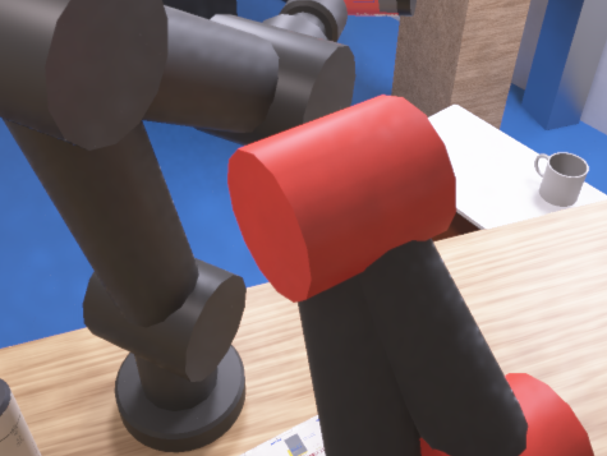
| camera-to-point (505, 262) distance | 961 millimeters |
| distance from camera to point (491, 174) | 1654 millimeters |
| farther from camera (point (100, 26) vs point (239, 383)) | point (239, 383) |
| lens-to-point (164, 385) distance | 725 millimeters |
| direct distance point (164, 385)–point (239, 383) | 92 millimeters |
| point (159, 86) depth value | 454 millimeters |
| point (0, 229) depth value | 2313 millimeters |
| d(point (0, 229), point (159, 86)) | 2066 millimeters |
